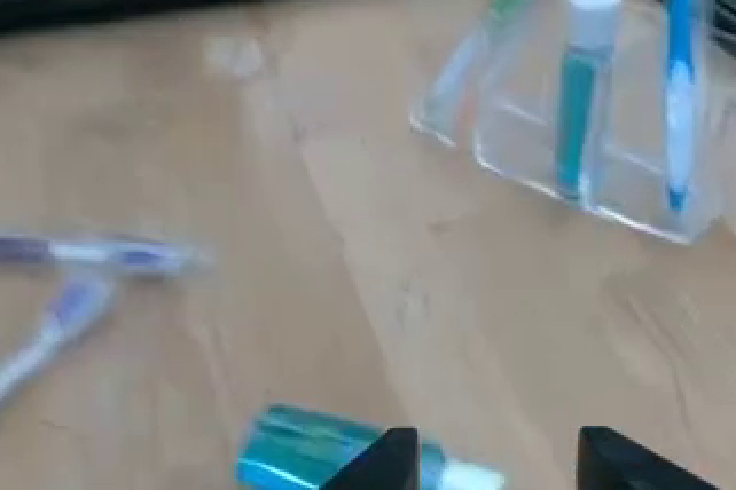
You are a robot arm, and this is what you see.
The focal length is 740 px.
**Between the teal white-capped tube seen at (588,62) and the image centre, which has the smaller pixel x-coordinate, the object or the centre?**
The centre

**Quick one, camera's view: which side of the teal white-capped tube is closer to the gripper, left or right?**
Left

